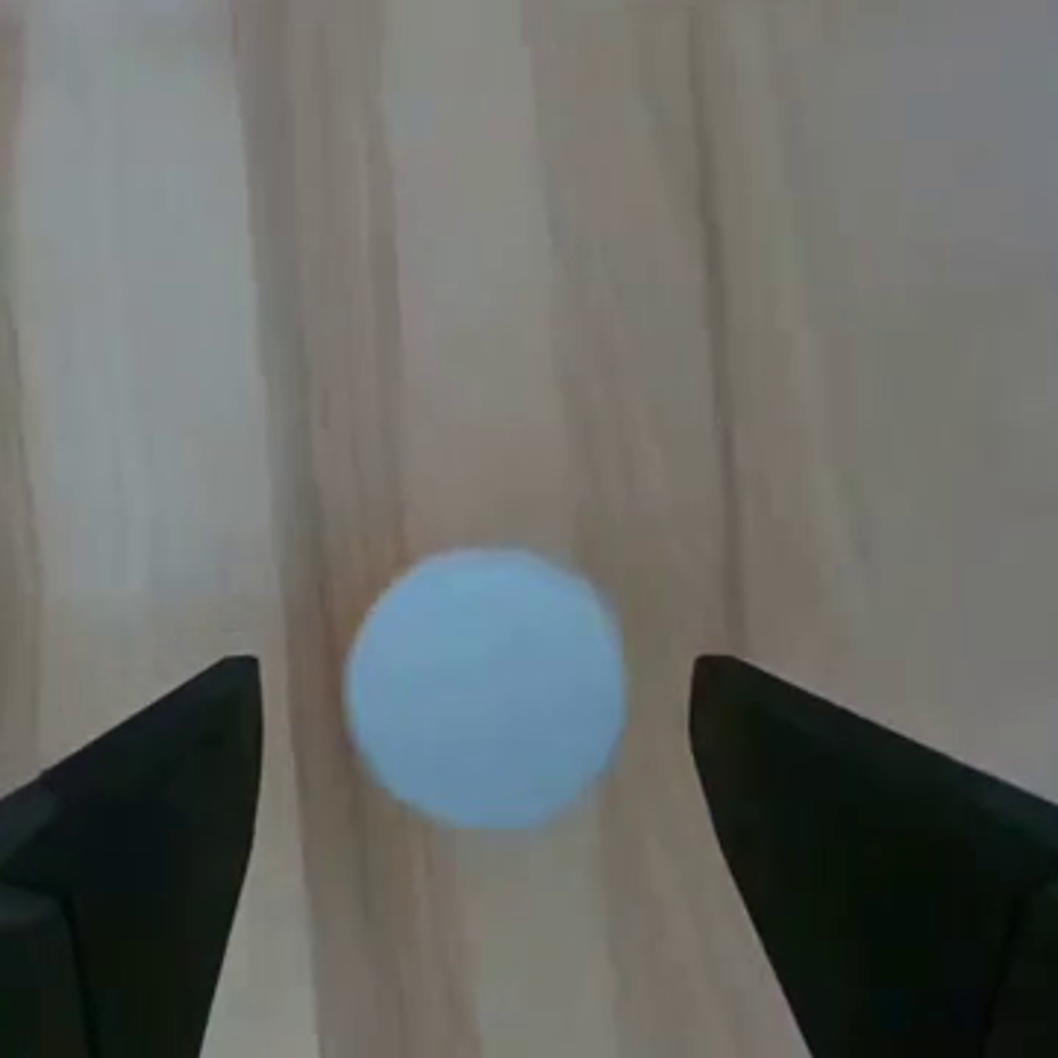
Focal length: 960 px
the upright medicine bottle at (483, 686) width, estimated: 27 millimetres
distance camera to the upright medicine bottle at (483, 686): 90 millimetres
